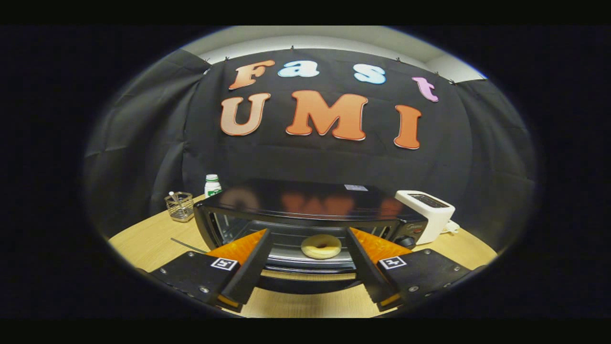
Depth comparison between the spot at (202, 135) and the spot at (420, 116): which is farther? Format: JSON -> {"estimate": "spot at (202, 135)"}
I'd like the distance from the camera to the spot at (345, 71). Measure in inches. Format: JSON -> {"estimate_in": 24.9}
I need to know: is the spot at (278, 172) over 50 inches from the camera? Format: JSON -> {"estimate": false}
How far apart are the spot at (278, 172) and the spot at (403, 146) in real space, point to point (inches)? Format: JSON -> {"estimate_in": 27.5}
